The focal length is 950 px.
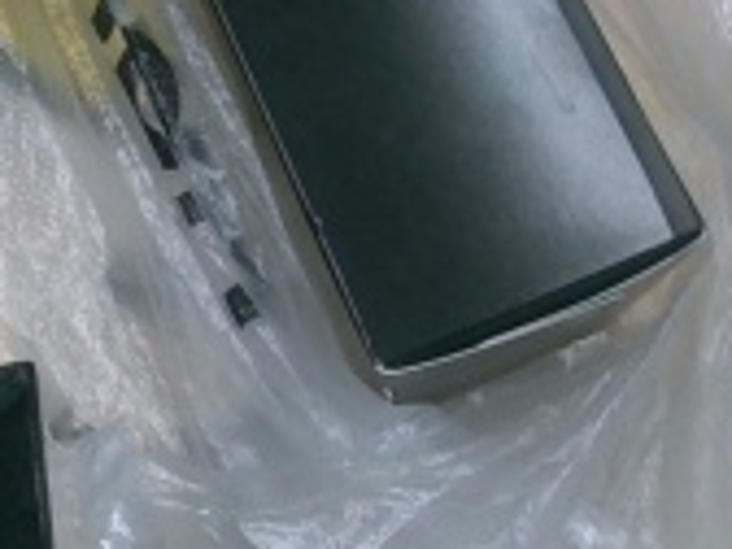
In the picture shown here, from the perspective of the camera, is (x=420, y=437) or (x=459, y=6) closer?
(x=459, y=6)

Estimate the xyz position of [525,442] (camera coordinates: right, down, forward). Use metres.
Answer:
(0.028, 0.030, 0.167)

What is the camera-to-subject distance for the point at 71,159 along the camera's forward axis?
16.2 centimetres

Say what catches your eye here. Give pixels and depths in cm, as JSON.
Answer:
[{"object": "box", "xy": [420, 93], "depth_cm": 13.5}]

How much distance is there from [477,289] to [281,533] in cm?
6.2

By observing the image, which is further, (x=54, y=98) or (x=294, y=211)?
(x=54, y=98)

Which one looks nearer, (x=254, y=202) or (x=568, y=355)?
(x=254, y=202)

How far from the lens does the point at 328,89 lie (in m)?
0.136

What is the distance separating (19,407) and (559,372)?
10.7cm

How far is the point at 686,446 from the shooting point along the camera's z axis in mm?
171

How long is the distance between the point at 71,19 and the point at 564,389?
0.107m

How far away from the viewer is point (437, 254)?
128 millimetres

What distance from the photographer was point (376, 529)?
0.531ft

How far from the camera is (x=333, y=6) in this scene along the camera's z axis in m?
0.139

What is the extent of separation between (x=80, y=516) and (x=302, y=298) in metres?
0.054

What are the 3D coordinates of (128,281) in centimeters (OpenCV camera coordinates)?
(-3.9, 0.1, 15.7)

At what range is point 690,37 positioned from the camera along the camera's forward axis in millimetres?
194

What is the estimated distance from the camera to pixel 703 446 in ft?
0.562
